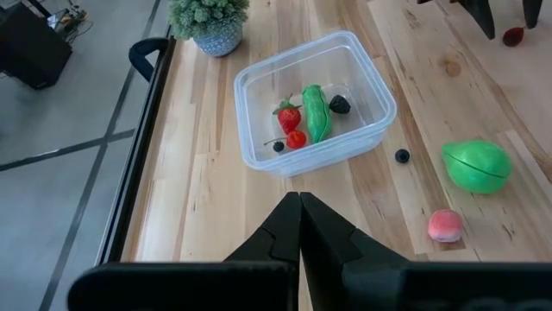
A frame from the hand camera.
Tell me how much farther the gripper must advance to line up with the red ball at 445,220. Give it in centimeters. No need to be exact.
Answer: 12 cm
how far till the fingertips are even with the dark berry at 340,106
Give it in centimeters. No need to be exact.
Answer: 26 cm
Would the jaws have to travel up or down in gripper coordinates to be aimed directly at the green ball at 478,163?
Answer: Down
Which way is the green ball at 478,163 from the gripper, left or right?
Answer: Right
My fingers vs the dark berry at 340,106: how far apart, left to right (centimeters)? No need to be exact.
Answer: 7 cm right
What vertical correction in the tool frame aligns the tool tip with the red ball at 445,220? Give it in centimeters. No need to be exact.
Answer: 8 cm down
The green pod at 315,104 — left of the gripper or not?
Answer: No
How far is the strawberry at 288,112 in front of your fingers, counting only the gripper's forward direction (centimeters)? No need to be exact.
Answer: 27 cm
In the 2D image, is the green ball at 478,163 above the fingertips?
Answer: Yes
